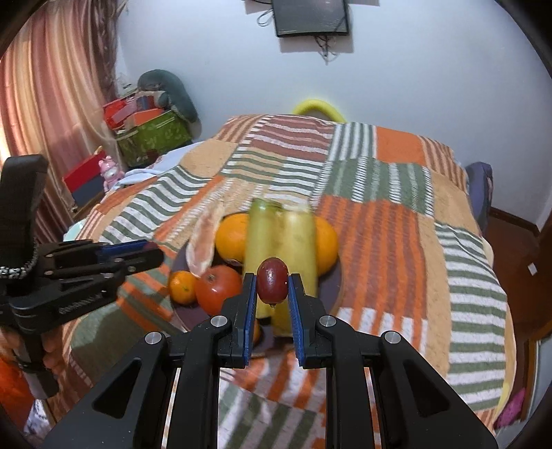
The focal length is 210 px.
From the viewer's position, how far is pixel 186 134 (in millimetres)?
1492

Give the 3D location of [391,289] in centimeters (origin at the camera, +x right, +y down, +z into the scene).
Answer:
(13.0, 6.5, 19.5)

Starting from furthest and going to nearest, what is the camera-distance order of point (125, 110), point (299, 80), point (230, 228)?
point (125, 110)
point (299, 80)
point (230, 228)

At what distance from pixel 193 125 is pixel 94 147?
0.858 m

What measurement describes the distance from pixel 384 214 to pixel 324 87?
1063 mm

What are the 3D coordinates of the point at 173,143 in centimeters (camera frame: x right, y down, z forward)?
(-71.9, -63.7, 138.6)

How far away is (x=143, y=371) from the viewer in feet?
0.151

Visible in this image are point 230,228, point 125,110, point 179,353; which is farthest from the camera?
point 125,110

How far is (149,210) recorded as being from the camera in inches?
13.13

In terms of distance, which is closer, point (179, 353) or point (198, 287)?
point (179, 353)

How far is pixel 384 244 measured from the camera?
247 millimetres

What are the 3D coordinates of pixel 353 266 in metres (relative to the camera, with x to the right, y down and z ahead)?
(0.097, 0.043, 0.232)

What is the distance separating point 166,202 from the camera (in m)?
0.358

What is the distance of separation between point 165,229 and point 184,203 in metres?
0.068

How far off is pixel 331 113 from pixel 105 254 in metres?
1.242

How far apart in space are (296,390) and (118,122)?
173.7 cm

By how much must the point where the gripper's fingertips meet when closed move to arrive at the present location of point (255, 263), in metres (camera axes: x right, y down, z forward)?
(-0.013, -0.007, 0.058)

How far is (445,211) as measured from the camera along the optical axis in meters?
0.274

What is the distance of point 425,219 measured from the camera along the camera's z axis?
0.269 meters

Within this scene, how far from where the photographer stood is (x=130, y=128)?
44.27 inches

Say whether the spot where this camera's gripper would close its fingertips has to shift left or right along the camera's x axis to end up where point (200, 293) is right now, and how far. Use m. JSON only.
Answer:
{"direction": "left", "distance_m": 0.066}

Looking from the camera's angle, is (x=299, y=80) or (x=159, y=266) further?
(x=299, y=80)

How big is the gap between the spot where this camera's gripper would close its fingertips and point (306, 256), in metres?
0.047

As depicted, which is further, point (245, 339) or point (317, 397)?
point (317, 397)

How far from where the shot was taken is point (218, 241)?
0.752ft

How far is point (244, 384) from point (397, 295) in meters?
0.175

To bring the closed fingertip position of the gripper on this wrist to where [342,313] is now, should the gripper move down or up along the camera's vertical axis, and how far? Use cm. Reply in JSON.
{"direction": "down", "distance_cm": 4.5}
